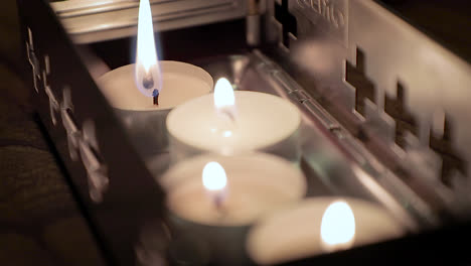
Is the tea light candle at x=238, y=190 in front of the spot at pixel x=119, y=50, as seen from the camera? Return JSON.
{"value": true}
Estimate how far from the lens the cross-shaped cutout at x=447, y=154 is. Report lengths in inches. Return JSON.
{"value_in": 14.6}
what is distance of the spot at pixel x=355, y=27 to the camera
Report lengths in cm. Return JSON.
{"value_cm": 36.3}
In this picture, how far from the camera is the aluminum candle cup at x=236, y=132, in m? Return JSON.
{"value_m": 0.375}
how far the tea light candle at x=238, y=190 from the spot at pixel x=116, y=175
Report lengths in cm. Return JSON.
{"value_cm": 4.4}
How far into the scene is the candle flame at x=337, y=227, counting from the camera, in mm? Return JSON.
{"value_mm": 318}
